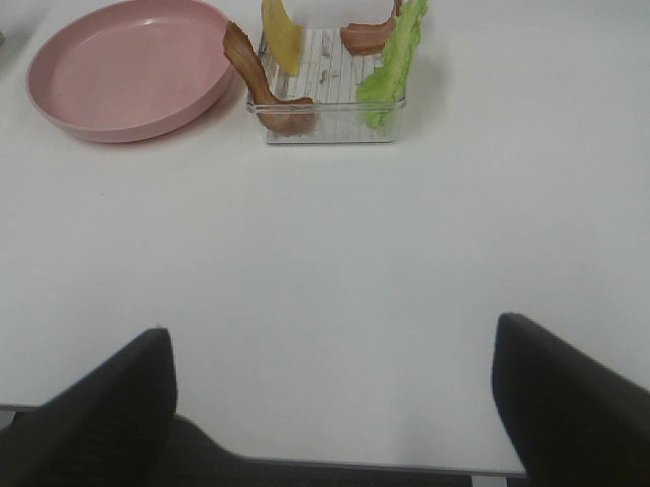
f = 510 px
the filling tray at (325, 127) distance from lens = 425 mm.
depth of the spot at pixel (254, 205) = 412 mm.
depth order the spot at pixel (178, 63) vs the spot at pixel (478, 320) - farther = The spot at pixel (178, 63).
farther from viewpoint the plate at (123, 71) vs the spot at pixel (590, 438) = The plate at (123, 71).
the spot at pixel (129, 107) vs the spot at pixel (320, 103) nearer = The spot at pixel (320, 103).
